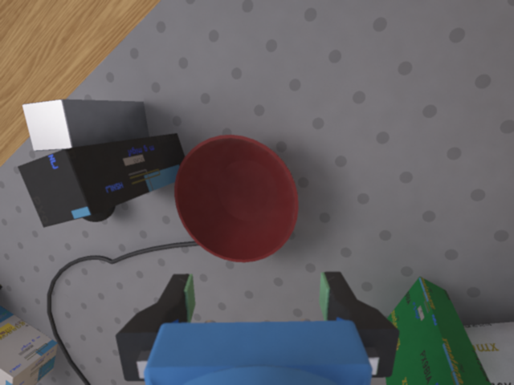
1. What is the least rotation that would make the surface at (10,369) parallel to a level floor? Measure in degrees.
89 degrees
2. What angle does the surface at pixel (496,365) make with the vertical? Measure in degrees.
47 degrees
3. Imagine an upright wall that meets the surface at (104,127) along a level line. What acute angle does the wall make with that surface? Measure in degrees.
0 degrees
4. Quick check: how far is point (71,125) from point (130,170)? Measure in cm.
5.9 cm
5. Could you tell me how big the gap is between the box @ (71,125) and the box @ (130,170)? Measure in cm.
0.5 cm
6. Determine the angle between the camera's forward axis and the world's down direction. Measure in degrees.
23 degrees
